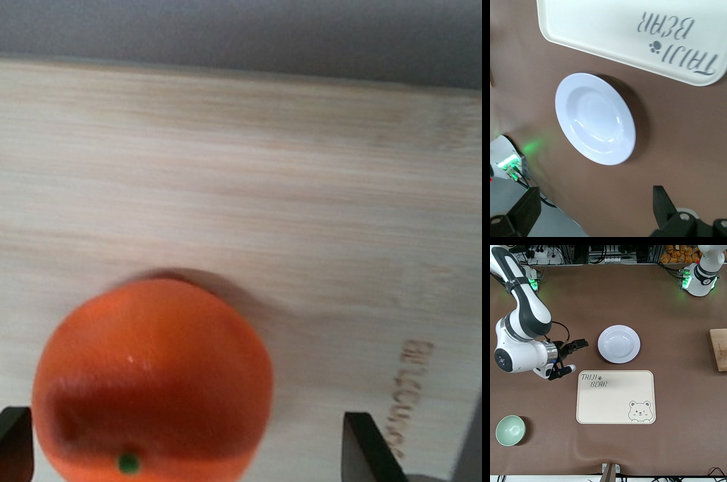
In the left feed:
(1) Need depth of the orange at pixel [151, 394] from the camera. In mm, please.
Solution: Approximately 145 mm.
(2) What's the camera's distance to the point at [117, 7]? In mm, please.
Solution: Approximately 161 mm.
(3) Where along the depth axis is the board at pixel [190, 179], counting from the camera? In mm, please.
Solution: Approximately 169 mm.
